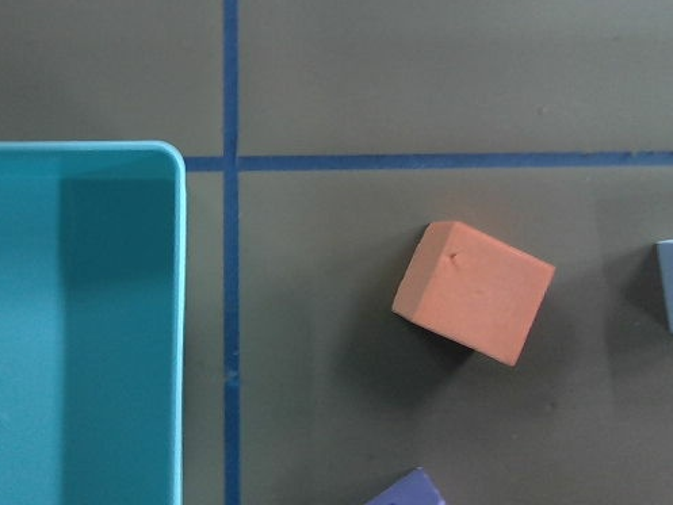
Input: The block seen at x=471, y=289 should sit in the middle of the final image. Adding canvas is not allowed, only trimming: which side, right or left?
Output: left
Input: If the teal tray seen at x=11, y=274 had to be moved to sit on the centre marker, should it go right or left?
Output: right
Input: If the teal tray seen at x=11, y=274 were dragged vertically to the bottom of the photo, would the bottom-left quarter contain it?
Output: yes
